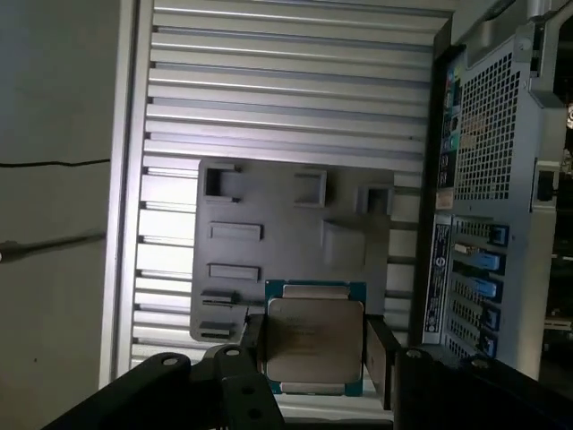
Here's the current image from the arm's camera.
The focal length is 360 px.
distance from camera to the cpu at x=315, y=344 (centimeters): 15.7
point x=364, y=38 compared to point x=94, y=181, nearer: point x=364, y=38
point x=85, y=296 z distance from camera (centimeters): 126.4
